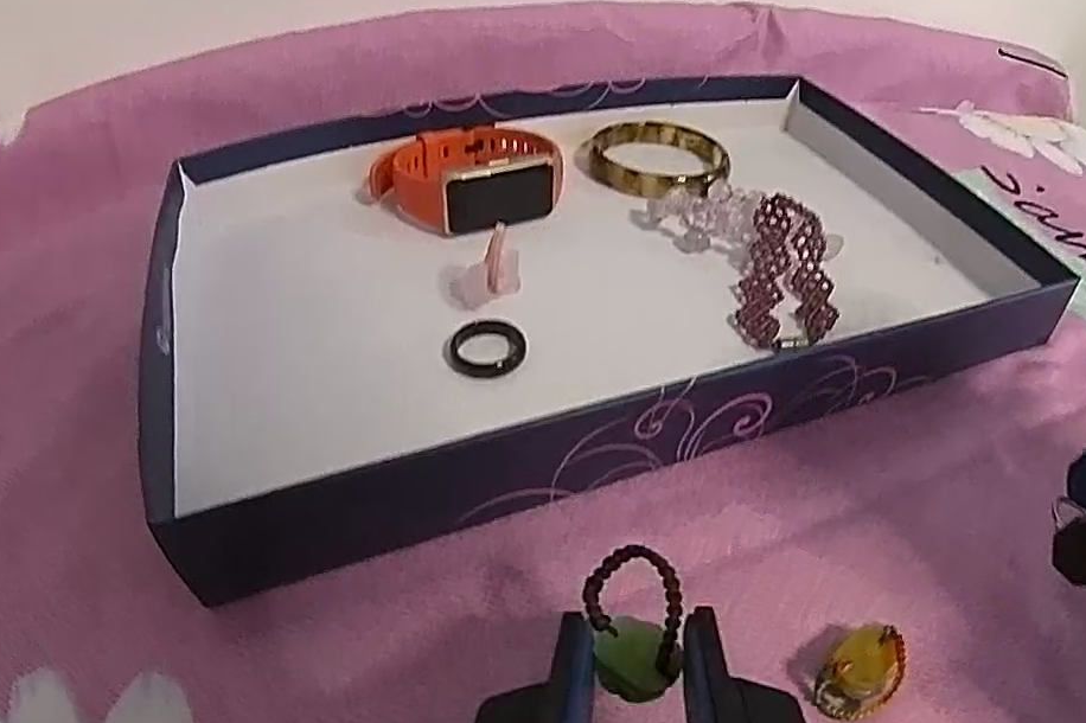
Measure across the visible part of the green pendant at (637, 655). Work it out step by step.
True span: about 1.5 cm
Opposite edges: (637, 619), (637, 702)
Span in pixels = 702 - 619 = 83 px
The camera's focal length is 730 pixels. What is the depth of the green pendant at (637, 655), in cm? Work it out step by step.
Depth = focal length * true span / span in pixels = 730 * 1.5 / 83 = 13.2 cm
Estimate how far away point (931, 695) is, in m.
0.151
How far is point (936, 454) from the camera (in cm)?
20.3
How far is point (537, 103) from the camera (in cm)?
28.7
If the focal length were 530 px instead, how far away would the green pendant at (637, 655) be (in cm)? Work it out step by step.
Depth = focal length * true span / span in pixels = 530 * 1.5 / 83 = 9.6 cm
